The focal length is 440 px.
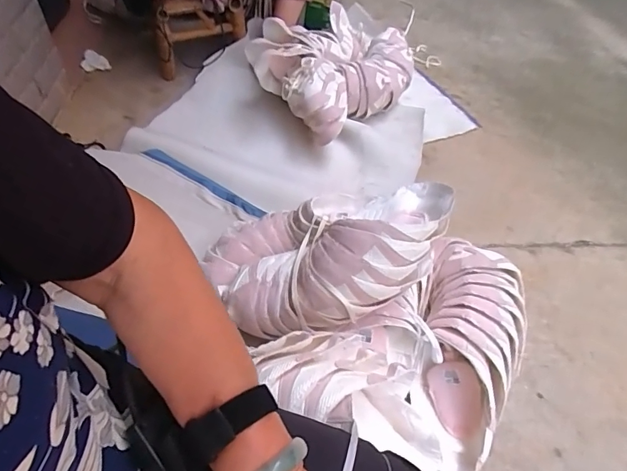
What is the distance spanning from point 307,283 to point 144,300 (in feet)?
1.305

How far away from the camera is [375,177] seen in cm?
116.9

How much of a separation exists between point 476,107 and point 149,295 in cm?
147.4

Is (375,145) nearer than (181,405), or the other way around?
(181,405)

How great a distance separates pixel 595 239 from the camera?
3.570ft

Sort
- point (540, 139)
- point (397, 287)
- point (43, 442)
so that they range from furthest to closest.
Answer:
point (540, 139)
point (397, 287)
point (43, 442)

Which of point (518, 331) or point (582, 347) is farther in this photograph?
point (582, 347)

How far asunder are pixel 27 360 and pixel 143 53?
5.479ft

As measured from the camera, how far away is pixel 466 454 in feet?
2.324

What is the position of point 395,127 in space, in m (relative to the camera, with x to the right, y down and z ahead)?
(0.233, -0.308, 1.293)

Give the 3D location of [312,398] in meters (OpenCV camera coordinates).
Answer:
(-0.002, 0.183, 0.498)

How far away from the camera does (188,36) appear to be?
4.627 feet

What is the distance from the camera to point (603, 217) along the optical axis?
114.6cm

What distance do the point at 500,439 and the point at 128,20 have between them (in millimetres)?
1781

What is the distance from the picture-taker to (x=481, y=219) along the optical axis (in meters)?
1.097

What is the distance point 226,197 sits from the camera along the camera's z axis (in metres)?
1.051

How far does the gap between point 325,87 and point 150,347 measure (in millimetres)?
1024

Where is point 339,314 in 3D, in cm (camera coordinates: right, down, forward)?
(3.8, 12.1, 67.8)

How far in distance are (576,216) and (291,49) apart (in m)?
0.844

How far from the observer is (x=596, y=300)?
0.966 m

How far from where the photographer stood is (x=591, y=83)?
5.089 feet

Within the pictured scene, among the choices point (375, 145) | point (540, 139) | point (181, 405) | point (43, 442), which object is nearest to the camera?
point (43, 442)

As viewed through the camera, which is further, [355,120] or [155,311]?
[355,120]
